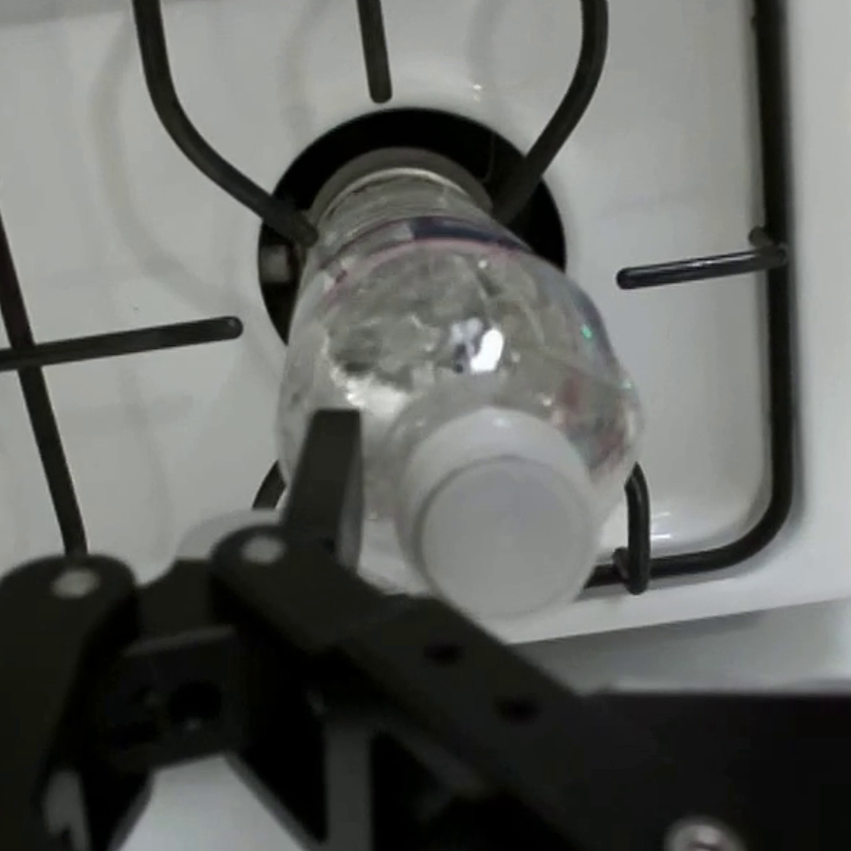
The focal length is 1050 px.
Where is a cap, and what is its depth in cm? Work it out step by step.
Pixel: (502, 519)
Opposite edges: (460, 418), (534, 609)
Size in the image = √((534 - 460)² + (609 - 418)²) = 205 px
Physical size ≈ 3.2 cm
Distance = focal length · physical size / size in the image = 1050 · 3.2 / 205 = 16.4 cm
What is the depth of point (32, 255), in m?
0.339
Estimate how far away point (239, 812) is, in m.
0.386
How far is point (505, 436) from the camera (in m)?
0.155
